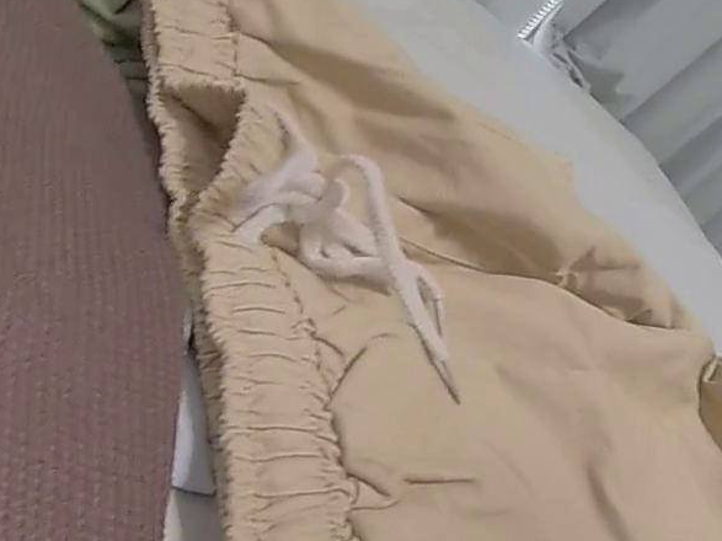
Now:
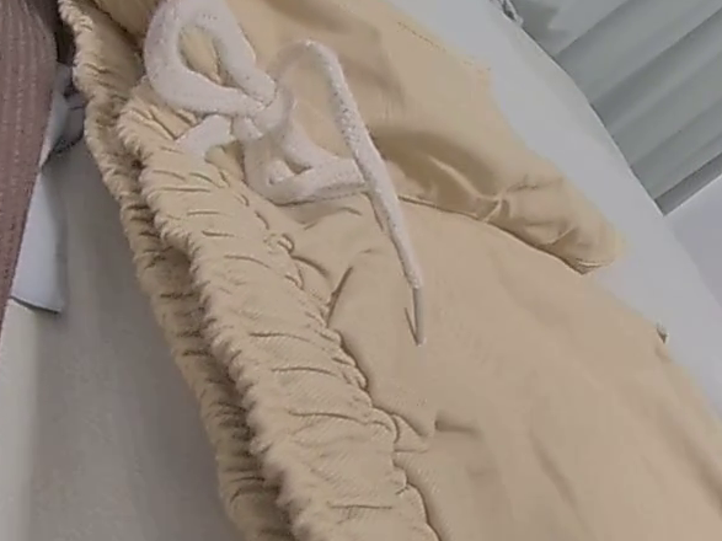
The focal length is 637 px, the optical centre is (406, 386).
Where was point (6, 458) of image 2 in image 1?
out of view
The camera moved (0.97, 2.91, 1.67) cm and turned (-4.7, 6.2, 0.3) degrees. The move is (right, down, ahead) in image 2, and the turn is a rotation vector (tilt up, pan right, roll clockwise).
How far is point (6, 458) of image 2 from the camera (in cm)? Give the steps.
In image 1: out of view, so can't triangulate
Depth by eye ≈ 9.8 cm
